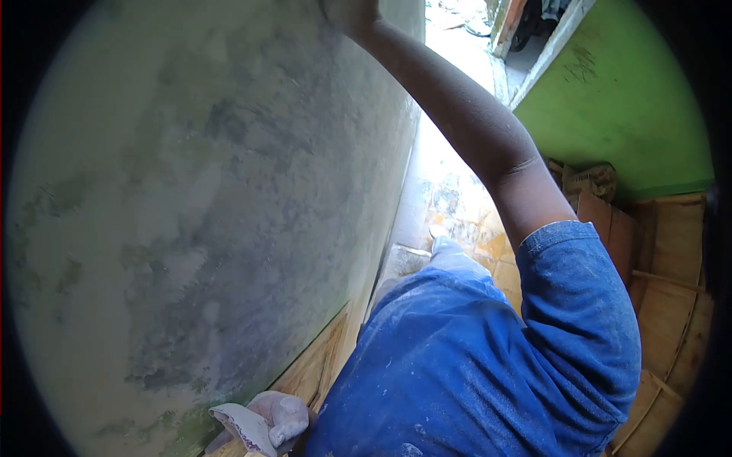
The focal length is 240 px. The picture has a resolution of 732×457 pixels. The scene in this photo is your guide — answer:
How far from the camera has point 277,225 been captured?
215 mm

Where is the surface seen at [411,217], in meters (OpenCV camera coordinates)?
(0.329, -0.157, 1.591)

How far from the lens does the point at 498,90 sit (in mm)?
1347

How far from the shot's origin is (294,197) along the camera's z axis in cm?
23.5

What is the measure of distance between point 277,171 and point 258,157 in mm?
34

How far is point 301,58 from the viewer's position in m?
0.156

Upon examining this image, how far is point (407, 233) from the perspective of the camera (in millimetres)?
1590

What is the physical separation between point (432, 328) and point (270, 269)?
209mm

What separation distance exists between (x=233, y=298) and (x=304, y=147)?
16.1cm

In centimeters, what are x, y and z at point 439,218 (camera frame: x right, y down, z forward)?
(52.9, -15.0, 157.5)

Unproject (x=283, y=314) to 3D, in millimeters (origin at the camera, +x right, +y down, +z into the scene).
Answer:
(-103, 95, 276)

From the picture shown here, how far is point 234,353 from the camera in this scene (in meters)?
0.182

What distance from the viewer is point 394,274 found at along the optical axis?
1.330m

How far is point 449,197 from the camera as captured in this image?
4.996 ft

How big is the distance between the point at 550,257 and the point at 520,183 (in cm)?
7.8

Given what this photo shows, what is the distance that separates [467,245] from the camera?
5.196 ft
